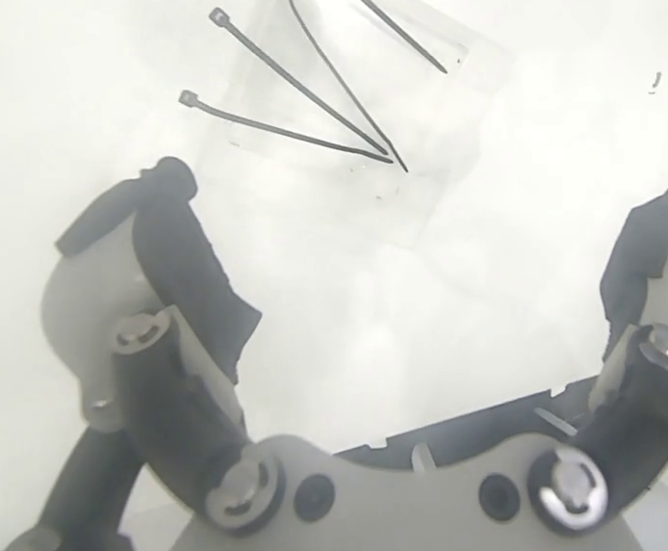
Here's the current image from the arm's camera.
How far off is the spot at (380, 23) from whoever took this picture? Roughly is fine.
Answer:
0.17 meters.
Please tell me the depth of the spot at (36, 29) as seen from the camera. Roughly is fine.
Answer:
0.18 meters.
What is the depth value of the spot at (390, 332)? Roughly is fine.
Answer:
0.27 meters.
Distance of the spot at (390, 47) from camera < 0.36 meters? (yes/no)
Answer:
Yes.
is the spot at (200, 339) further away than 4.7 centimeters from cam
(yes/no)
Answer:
Yes.
